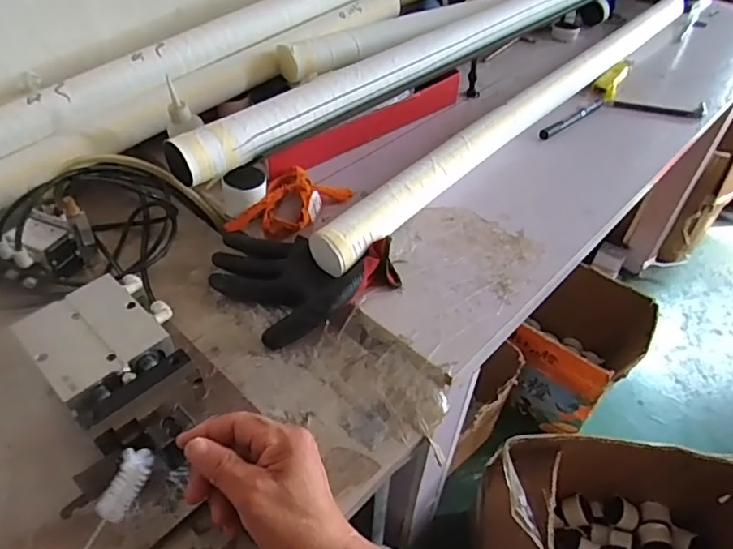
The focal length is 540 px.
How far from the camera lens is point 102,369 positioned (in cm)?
46.3

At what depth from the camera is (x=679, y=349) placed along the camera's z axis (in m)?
1.52

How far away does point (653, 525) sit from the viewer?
39.91 inches

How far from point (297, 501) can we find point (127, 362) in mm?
207

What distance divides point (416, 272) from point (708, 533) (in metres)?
0.87

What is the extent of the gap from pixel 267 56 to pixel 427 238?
0.36m

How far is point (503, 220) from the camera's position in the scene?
0.67 meters

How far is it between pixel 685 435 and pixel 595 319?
389 millimetres

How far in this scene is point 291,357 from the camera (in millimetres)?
538

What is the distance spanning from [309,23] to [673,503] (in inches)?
43.11

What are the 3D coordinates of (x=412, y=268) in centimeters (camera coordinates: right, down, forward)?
(5.1, -0.7, 60.2)

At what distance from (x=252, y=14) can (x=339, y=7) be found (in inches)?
5.85

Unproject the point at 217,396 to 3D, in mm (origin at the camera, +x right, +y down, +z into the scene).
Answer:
(-135, 110, 494)

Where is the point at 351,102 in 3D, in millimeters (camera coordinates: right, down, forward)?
(-18, -208, 654)

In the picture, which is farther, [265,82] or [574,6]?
[574,6]

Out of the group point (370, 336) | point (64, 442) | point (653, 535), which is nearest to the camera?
point (64, 442)

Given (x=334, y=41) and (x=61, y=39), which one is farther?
(x=334, y=41)

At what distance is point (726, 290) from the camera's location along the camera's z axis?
1729 mm

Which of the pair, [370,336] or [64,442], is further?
[370,336]

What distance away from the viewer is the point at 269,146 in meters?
0.59

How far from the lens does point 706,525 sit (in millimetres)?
1014

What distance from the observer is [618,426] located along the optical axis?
1.37m

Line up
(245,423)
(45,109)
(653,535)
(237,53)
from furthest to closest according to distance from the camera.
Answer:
(653,535) → (237,53) → (45,109) → (245,423)
